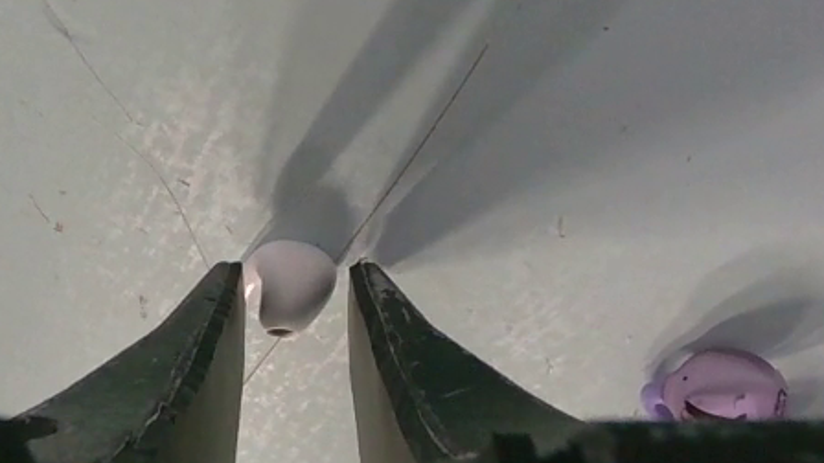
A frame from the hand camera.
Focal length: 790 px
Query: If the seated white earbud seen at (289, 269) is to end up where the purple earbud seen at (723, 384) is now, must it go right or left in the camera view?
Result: Right
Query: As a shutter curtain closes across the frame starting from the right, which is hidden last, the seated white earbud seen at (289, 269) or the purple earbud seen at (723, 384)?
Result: The seated white earbud
